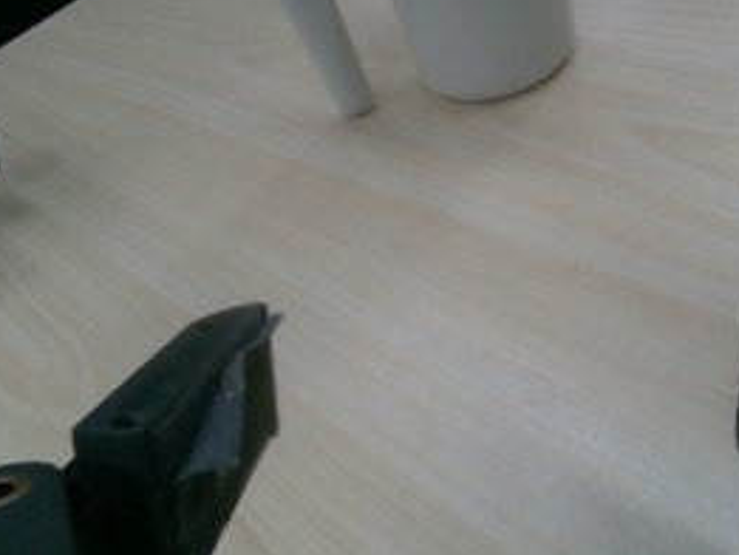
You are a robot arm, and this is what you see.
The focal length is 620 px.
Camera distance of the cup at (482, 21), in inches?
Its depth is about 9.0 in.

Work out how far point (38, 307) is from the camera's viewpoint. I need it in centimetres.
Looks like 27.5 cm.

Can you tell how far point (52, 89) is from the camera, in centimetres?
I'd say 43.3 cm.

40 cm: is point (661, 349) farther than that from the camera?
No

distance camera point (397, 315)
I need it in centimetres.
19.9 cm from the camera.

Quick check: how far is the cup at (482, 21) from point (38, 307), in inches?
Roughly 8.5 in.

